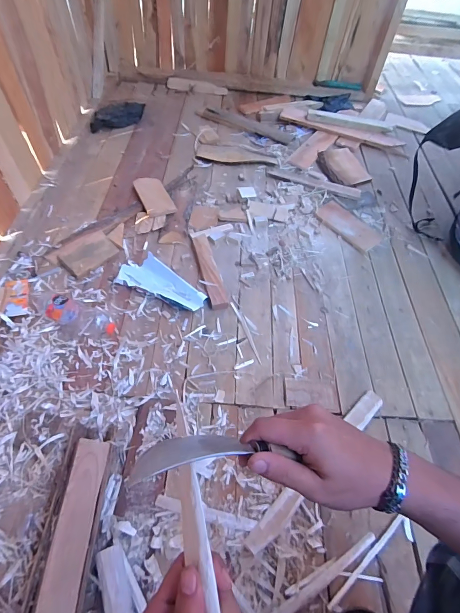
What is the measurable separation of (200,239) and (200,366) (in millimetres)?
427

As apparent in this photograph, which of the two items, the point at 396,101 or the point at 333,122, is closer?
the point at 333,122

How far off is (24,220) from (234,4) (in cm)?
141.5

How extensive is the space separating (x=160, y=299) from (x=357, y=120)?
1.339m

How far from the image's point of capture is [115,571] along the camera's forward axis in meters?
0.593

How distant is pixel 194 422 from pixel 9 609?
41.9cm

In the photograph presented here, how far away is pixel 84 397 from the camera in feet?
2.572

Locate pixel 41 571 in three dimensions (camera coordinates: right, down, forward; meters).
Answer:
(-0.303, 0.427, 0.560)

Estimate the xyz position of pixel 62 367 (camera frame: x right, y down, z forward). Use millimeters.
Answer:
(-397, 145, 826)

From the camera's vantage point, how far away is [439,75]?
2174 millimetres

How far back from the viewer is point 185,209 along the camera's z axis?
120.1 cm

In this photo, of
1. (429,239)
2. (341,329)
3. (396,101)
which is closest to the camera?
(341,329)

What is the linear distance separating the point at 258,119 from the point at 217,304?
1.134 m

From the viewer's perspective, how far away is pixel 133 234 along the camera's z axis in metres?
1.112

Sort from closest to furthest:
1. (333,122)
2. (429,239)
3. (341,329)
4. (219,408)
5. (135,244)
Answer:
(219,408)
(341,329)
(135,244)
(429,239)
(333,122)

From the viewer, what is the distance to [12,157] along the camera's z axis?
41.34 inches

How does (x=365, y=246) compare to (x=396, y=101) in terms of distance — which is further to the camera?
(x=396, y=101)

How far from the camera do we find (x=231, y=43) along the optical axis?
1.722 metres

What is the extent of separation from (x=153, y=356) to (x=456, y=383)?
2.554 feet

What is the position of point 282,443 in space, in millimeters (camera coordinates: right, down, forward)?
(41, 107, 273)

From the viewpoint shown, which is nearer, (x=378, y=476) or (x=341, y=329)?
(x=378, y=476)

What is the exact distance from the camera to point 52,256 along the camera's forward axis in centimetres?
100.2

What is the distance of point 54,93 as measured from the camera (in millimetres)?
1271
